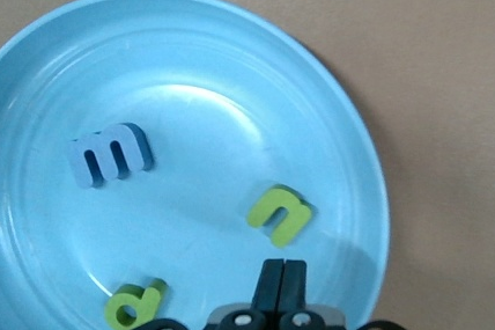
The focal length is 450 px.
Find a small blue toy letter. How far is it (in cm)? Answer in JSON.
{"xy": [113, 152], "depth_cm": 20.3}
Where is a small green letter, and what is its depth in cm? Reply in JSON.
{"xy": [134, 305], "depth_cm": 21.2}
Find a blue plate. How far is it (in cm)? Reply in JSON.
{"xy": [242, 116], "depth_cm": 20.2}
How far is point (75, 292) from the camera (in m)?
0.218
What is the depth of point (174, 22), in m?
0.191
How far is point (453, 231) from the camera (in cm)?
20.8
